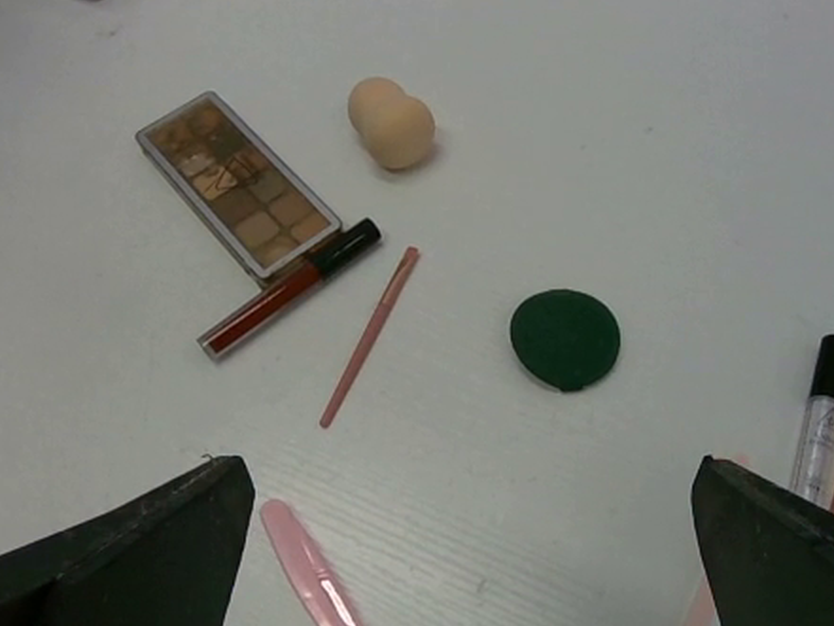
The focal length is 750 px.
To swap the black cap at x=831, y=369 and the dark-red lip gloss tube at x=290, y=290, which way should someone at the camera slide the dark-red lip gloss tube at x=290, y=290, right or left?
Answer:
right
In the camera image, the black cap at x=831, y=369 is absent from which side of the dark-red lip gloss tube at x=290, y=290: left or right?
Answer:
left
